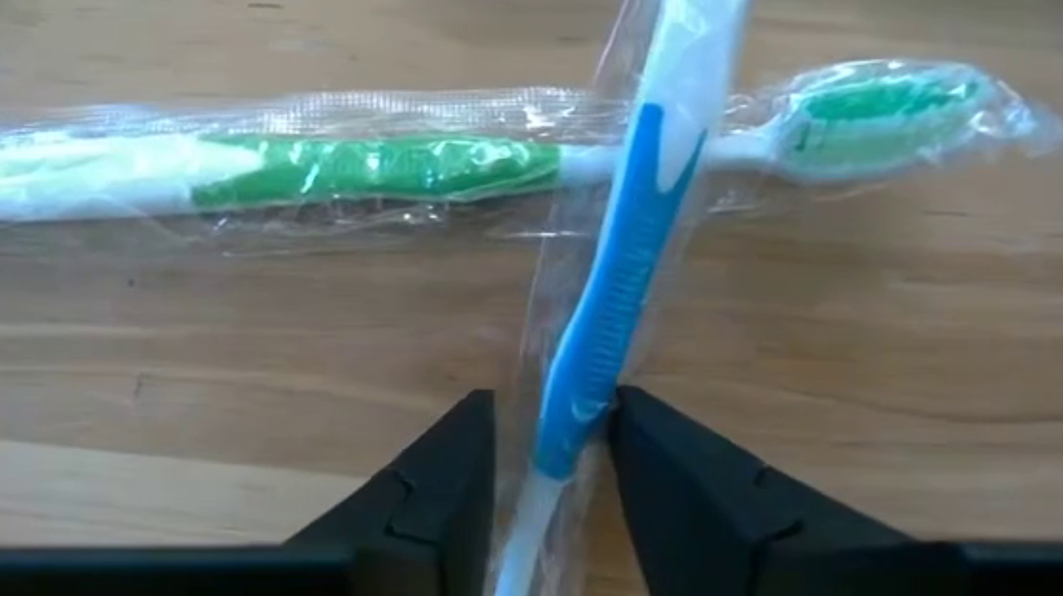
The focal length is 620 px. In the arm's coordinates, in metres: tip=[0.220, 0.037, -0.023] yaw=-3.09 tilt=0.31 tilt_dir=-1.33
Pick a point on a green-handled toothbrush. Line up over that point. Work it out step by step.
Green-handled toothbrush: at (362, 167)
Where the gripper would land: (564, 409)
Offset right in the picture ≈ -0.032 m
Offset up in the picture ≈ 0.041 m
Picture right, in the arm's axes = (cos(yaw), sin(yaw)) = (cos(-3.09), sin(-3.09)) = (-0.999, -0.052)
Picture up, in the arm's axes = (-sin(yaw), cos(yaw)) = (0.052, -0.999)
Move = offset right × picture right + offset up × picture up = -0.032 × (-0.999, -0.052) + 0.041 × (0.052, -0.999) = (0.034, -0.039) m
New position = tip + move = (0.220, 0.037) + (0.034, -0.039) = (0.254, -0.002) m
Distance to move = √(0.034² + (-0.039)²) = 0.052 m
Lined up to begin with (within 0.02 m)? 0.052 ≥ 0.02, so no
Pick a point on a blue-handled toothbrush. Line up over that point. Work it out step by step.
Blue-handled toothbrush: at (618, 285)
Where the gripper would land: (564, 409)
Offset right in the picture ≈ 0.007 m
Offset up in the picture ≈ 0.023 m
Picture right, in the arm's axes = (cos(yaw), sin(yaw)) = (cos(-3.09), sin(-3.09)) = (-0.999, -0.052)
Picture up, in the arm's axes = (-sin(yaw), cos(yaw)) = (0.052, -0.999)
Move = offset right × picture right + offset up × picture up = 0.007 × (-0.999, -0.052) + 0.023 × (0.052, -0.999) = (-0.006, -0.023) m
New position = tip + move = (0.220, 0.037) + (-0.006, -0.023) = (0.214, 0.014) m
Distance to move = √((-0.006)² + (-0.023)²) = 0.024 m
Lined up to begin with (within 0.02 m)? 0.024 ≥ 0.02, so no
